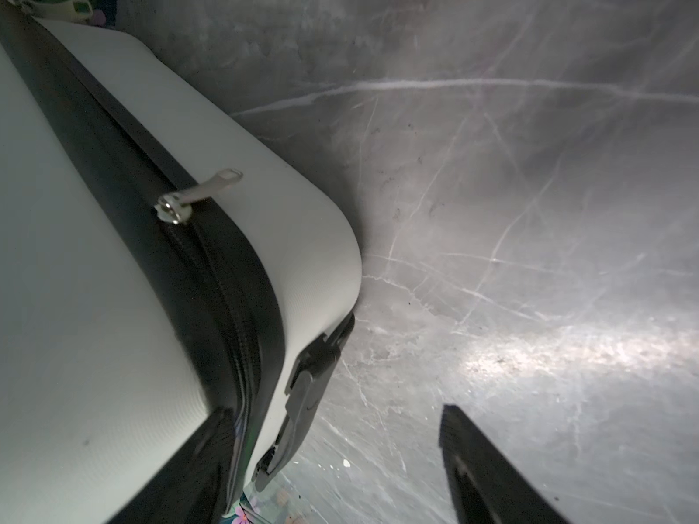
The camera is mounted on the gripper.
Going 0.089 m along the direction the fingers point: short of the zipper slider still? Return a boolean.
False
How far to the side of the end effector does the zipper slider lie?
That's 0.059 m to the left.
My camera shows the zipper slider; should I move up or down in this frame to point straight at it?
It has to go up to point at the zipper slider.
